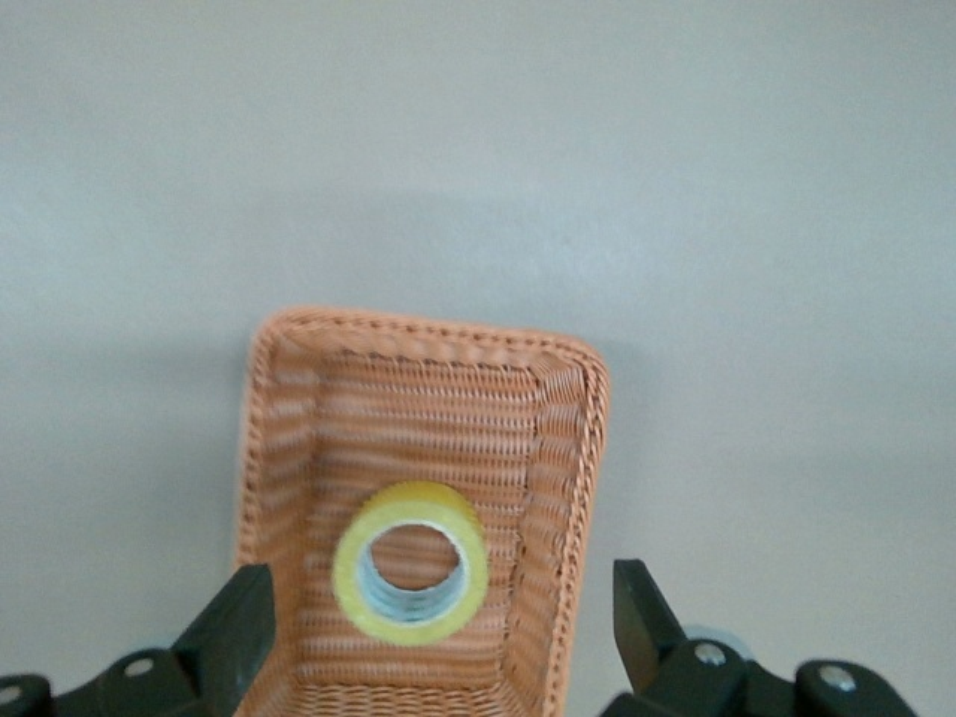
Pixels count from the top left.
depth to the basket: 44.4 centimeters.
the tape_width: 10.9 centimeters.
camera-to-tape distance: 42.6 centimeters.
